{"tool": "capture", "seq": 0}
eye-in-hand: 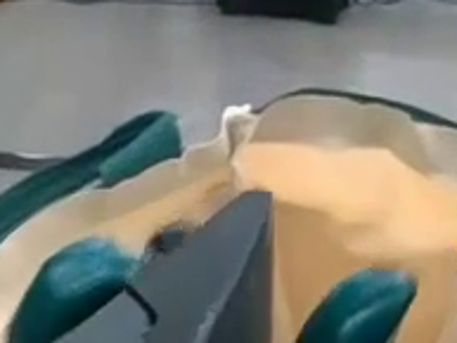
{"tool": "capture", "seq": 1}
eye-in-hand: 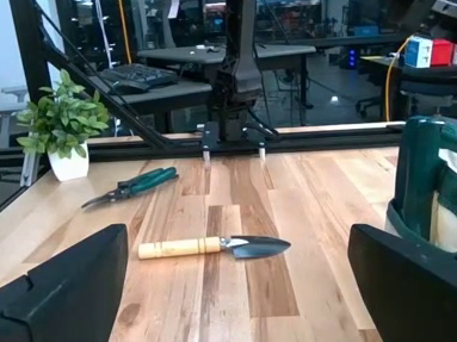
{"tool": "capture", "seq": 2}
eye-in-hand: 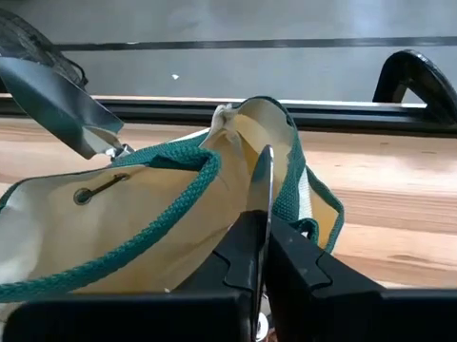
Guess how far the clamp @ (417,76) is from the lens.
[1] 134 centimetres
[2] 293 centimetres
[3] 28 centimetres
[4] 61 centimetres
3

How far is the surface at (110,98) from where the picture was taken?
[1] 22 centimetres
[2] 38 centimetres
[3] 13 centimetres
2

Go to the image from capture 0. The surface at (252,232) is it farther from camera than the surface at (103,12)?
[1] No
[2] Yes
1

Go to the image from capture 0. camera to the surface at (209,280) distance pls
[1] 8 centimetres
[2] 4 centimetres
1

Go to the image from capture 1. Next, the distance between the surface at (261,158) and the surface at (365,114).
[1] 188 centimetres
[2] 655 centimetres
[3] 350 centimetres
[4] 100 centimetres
3

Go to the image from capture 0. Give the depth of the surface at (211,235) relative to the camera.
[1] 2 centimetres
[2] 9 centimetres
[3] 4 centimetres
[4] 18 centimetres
2

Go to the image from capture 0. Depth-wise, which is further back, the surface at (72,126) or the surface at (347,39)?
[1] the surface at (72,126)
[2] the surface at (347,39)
2

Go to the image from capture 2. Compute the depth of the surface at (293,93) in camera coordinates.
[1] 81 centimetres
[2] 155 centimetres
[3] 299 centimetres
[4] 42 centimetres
2

